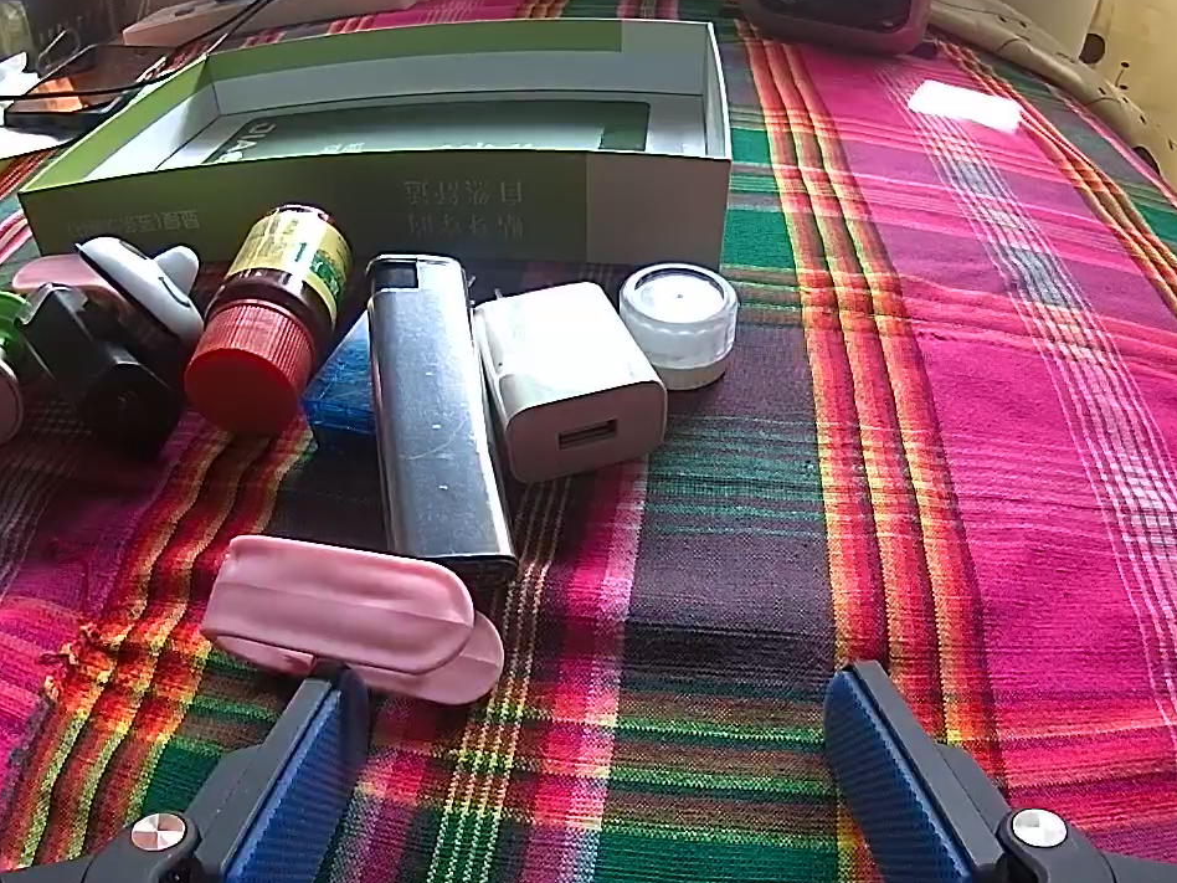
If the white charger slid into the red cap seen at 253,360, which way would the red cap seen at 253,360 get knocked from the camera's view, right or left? Left
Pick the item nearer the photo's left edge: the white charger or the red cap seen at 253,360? The red cap
